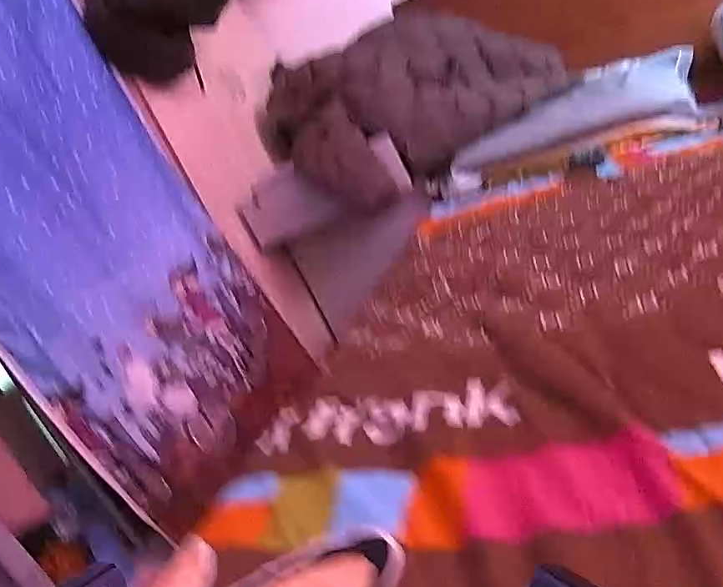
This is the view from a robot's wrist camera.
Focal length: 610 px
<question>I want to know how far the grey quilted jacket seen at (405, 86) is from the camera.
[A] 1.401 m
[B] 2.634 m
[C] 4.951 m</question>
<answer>A</answer>
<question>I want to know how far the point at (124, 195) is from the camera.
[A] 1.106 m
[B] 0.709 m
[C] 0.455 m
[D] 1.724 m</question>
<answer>A</answer>
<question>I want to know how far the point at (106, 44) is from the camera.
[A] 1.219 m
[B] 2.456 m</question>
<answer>A</answer>
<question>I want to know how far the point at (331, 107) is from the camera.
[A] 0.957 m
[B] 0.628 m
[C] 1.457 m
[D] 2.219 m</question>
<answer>C</answer>
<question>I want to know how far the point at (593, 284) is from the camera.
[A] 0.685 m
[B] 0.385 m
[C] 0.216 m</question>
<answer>A</answer>
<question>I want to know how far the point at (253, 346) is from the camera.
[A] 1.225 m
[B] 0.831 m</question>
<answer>A</answer>
